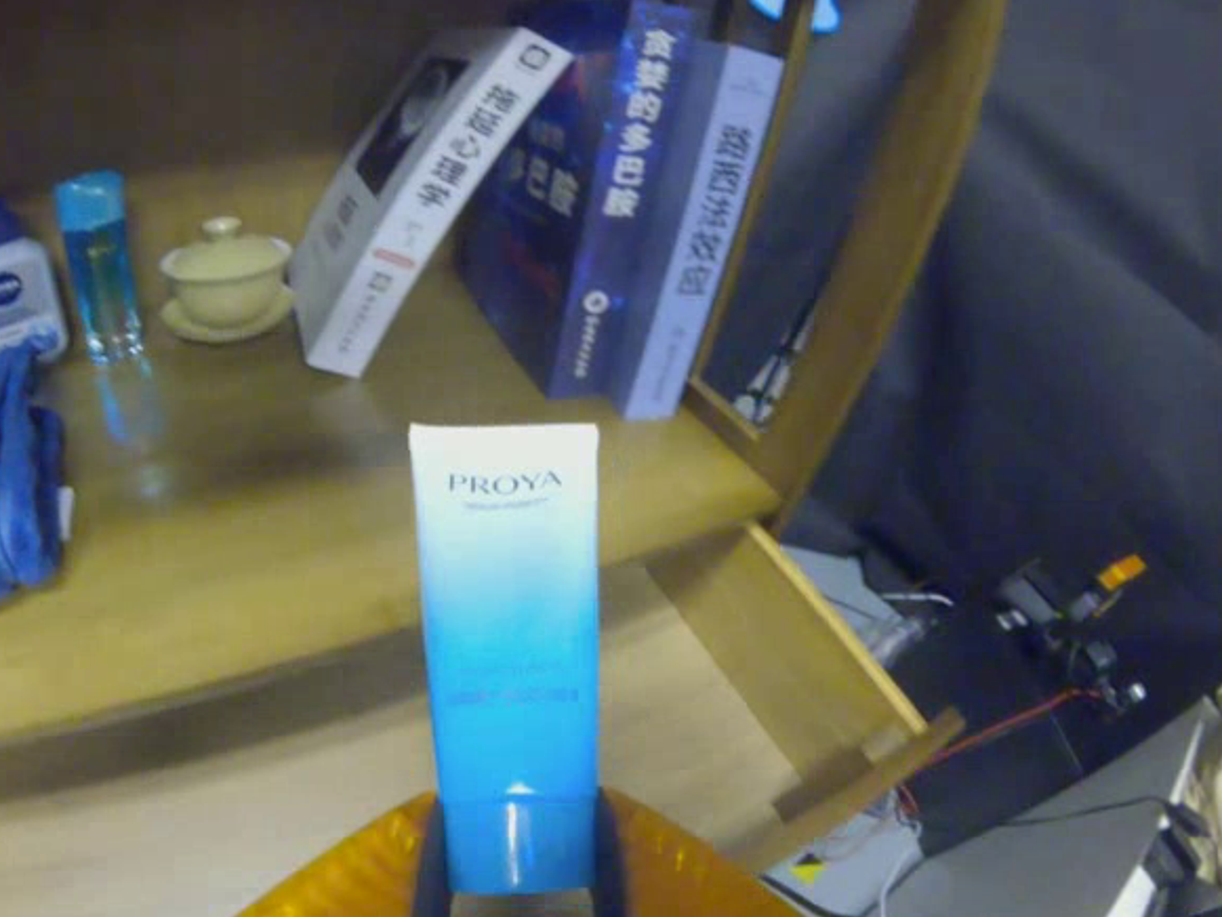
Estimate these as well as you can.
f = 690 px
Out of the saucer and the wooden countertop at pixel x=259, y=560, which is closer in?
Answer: The wooden countertop
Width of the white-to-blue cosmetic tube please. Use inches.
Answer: About 1.4 inches
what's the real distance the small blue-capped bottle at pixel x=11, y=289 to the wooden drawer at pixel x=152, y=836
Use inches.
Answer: About 14.1 inches
